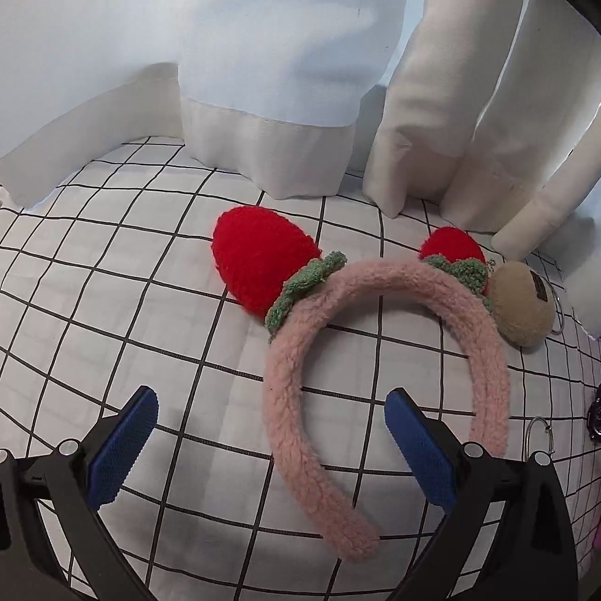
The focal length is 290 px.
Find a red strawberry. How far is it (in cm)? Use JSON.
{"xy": [257, 247], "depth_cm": 14.2}
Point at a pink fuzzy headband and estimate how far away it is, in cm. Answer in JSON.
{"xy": [427, 285], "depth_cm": 14.3}
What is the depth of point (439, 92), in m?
0.11
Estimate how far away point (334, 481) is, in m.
0.12
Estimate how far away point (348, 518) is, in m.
0.10
